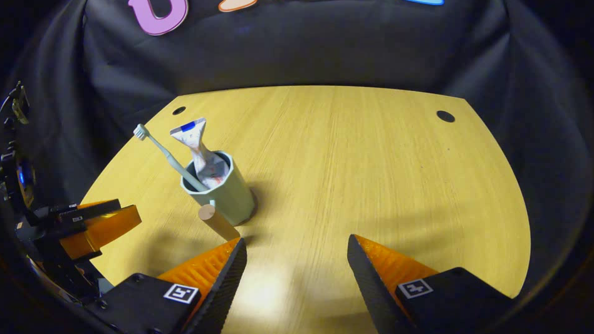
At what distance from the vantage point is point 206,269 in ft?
0.317

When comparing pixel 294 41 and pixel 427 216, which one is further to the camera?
pixel 294 41

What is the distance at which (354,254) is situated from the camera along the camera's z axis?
13.2 centimetres

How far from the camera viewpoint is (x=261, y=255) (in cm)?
24.1

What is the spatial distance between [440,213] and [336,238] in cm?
16.9

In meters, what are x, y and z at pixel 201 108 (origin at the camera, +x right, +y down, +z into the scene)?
(-0.295, -0.203, 0.545)

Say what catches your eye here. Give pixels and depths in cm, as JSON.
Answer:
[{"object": "desktop", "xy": [363, 165], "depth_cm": 32.4}, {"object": "cup", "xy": [225, 190], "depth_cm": 21.5}]

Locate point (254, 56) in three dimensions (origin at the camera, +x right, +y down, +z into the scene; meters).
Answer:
(-0.126, -0.373, 0.505)

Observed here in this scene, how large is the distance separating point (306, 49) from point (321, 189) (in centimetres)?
44.6

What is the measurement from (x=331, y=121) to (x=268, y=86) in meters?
0.305

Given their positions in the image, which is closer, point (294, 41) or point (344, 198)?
point (344, 198)

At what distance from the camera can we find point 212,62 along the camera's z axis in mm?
527

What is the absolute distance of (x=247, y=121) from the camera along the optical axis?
1.493ft

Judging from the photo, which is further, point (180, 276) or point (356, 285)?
point (356, 285)

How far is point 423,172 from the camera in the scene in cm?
29.6

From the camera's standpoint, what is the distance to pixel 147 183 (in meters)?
0.356

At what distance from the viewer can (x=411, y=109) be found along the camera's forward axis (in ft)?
1.382

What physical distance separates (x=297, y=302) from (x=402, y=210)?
20.0 cm
